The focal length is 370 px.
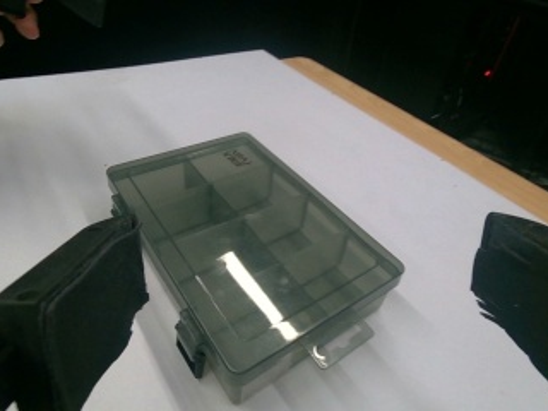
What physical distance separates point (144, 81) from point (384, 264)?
1.419 feet

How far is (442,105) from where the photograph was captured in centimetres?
160.7

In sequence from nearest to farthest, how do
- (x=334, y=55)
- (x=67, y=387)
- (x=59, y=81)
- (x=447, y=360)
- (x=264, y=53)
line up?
(x=67, y=387), (x=447, y=360), (x=59, y=81), (x=264, y=53), (x=334, y=55)

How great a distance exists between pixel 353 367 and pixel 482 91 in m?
1.91

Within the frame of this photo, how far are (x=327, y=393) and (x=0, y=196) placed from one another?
311 millimetres

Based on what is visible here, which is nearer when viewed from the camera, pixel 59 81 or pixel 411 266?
pixel 411 266

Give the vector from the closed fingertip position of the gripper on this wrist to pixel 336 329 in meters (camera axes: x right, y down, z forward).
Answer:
(0.027, 0.067, 0.108)

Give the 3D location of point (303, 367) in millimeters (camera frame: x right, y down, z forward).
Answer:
(19, 102, 234)

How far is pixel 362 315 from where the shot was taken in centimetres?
25.9

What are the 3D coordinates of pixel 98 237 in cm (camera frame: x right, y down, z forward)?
(-3.6, 0.6, 7.6)

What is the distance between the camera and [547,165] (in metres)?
1.69

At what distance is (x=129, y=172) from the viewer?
0.30 m

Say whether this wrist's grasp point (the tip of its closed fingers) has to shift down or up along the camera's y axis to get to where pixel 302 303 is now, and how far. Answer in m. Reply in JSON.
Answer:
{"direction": "down", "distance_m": 0.052}

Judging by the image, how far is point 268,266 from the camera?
24.2 cm

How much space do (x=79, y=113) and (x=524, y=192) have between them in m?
0.54

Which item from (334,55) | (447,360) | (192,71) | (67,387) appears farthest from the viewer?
(334,55)

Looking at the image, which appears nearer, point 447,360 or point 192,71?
point 447,360

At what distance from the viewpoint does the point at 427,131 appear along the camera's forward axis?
543mm

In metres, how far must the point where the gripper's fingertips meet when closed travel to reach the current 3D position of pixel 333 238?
0.16

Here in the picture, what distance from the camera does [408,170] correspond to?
419 mm

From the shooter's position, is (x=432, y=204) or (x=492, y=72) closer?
(x=432, y=204)

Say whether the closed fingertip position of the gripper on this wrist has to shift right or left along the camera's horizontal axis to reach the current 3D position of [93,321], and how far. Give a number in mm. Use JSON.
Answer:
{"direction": "left", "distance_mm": 43}

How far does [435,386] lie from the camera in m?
0.23

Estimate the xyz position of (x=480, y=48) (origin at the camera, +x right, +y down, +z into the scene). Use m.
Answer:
(0.883, -0.670, 1.573)

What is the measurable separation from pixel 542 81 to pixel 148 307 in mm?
1762

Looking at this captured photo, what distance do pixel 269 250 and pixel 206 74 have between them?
0.40 meters

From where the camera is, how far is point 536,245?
0.242 ft
